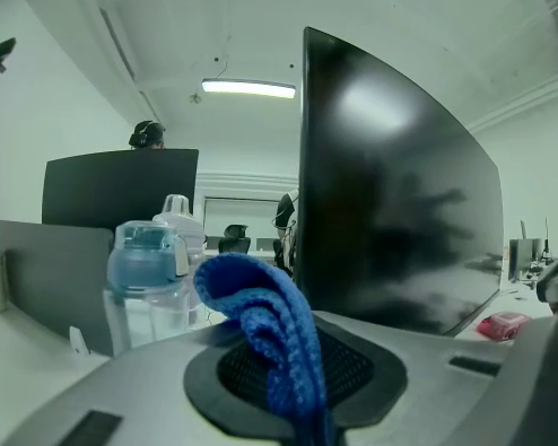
(1) Compute the depth of the spot at (297, 79) in camera coordinates. Measure in metres. Tell me briefly.
Solution: About 2.173 m.
(2) Estimate depth: the monitor at (394, 226). Measure in metres. Tell me briefly.
Solution: Depth: 0.138 m.
(3) The spot at (235, 195) and the spot at (322, 261): which one is nearer to the camera? Tell me briefly.
Solution: Closer: the spot at (322, 261)
(4) Where along the depth axis is the spot at (189, 246), counting from the camera? Measure in metres. Answer in a sentence.
Solution: Its depth is about 0.199 m.
